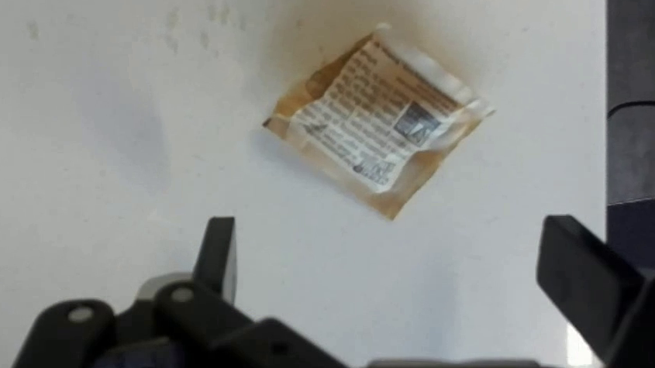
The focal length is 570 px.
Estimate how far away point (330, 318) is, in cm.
19.9
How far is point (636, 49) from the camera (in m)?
0.991
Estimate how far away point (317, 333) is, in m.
0.201
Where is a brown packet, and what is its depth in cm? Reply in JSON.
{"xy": [375, 119], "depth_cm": 17.0}
